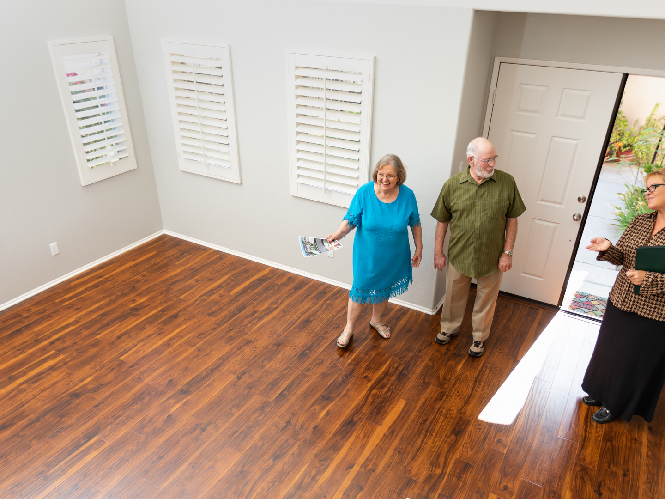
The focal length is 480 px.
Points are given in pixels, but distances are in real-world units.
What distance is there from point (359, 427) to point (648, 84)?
818 centimetres

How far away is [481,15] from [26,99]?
3.40 meters

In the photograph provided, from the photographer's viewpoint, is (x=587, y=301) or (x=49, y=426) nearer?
(x=49, y=426)

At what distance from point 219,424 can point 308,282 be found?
5.66ft

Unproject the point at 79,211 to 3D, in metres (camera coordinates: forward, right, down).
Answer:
(4.37, -2.26, -0.34)

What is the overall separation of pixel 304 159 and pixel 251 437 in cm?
218

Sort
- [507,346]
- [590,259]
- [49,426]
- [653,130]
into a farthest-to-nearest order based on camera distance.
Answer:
[653,130], [590,259], [507,346], [49,426]

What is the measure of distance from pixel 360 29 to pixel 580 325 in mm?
2806

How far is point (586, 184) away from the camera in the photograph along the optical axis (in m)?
3.53

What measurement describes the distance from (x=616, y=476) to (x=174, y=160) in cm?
432

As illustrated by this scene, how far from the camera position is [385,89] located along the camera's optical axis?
134 inches

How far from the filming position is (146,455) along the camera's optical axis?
271cm

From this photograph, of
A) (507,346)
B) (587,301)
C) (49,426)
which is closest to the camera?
(49,426)

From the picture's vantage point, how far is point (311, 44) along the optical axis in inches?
140

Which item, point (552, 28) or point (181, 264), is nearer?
point (552, 28)

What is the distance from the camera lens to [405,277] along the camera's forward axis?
3437mm

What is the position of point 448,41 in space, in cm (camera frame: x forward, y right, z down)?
(306, 73, -132)

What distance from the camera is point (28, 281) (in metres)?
4.13

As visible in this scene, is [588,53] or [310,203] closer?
[588,53]

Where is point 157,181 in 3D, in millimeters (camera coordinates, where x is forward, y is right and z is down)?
(4997, -1793, -698)

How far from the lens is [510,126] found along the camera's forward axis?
3630 mm

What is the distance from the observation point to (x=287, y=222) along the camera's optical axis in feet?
14.4

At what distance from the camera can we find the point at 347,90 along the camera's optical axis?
3522 millimetres
